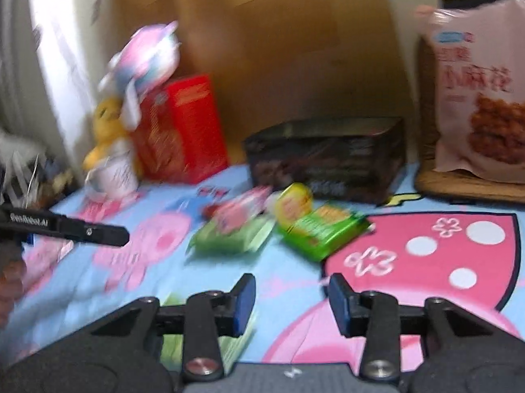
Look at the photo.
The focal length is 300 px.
Would nudging the bright green packet @ column 328, row 227 leftward in the camera's view give it more room from the pale green packet @ column 232, row 347?
a) yes
b) no
b
Which way should a wrist camera swing, right or left, to re-center its view from the bright green packet @ column 328, row 227 to the pale green packet @ column 232, row 347?
a) left
b) right
a
I want a half-size crop that includes the part of the big pink snack bag @ column 505, row 124. Which half do I discard, left or right?
a) right
b) left
b
